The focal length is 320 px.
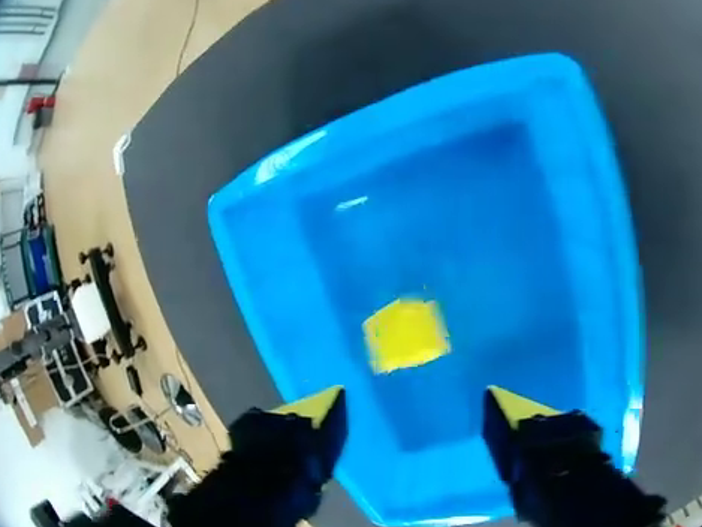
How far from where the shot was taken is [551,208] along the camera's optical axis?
146mm

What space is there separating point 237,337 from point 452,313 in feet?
0.571

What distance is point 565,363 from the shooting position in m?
0.162

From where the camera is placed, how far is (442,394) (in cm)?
19.5

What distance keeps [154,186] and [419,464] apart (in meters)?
0.326

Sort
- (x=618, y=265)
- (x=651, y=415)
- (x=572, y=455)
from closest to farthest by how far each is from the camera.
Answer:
(x=572, y=455)
(x=618, y=265)
(x=651, y=415)

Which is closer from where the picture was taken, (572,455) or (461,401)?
(572,455)

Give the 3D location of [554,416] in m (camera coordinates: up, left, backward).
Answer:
(-0.048, -0.060, -0.074)

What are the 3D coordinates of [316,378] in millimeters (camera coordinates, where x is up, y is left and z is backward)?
(-64, 21, -170)

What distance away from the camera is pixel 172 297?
0.269 meters

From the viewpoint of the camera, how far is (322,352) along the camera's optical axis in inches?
7.18

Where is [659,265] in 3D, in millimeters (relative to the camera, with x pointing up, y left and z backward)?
(0, -195, -129)

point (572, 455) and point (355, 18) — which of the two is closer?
point (572, 455)

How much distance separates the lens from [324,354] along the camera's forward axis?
184 millimetres

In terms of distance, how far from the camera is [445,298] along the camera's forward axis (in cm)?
18.1

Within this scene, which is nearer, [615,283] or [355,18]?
[615,283]

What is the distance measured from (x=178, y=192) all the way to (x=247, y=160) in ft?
0.268

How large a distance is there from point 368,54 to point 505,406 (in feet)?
0.658

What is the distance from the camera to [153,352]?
1313 millimetres

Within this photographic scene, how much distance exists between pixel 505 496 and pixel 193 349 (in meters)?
0.287

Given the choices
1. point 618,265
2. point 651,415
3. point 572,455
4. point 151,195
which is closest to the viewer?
point 572,455

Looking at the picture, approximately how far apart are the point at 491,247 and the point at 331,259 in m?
0.097

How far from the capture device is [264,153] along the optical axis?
20.5 cm
